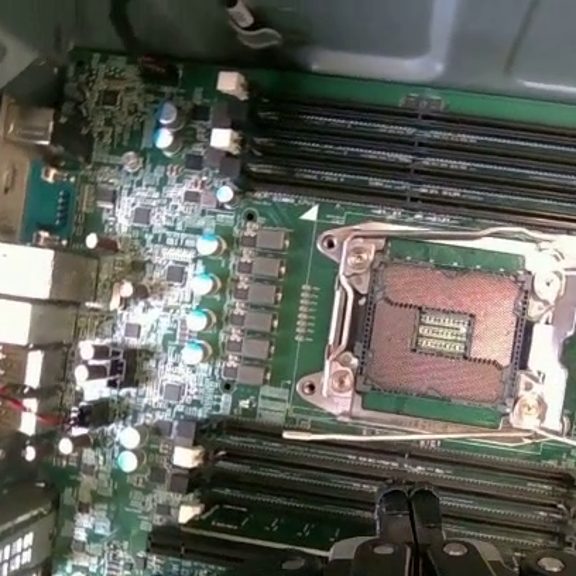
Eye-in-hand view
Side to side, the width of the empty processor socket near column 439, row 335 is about 2.4 in.
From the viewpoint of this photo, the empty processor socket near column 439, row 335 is 8.3 in away.
